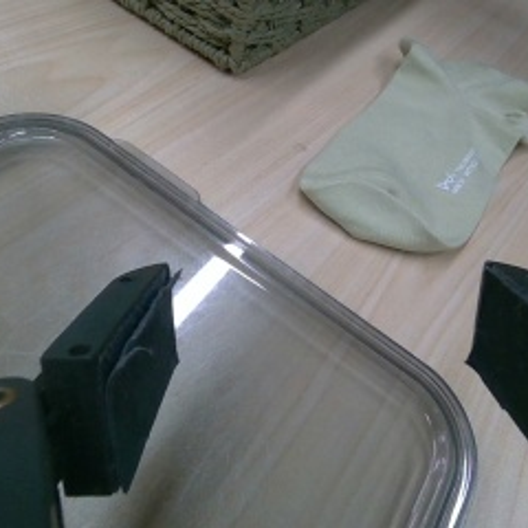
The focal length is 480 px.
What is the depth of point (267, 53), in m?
0.25
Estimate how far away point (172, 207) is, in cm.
17.9
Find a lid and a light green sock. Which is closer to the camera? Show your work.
Lid: pixel (309, 434), depth ≈ 14.3 cm
Light green sock: pixel (401, 177), depth ≈ 22.1 cm
Compare the depths: 14.3 < 22.1
Answer: lid
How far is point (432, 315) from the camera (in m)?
0.18
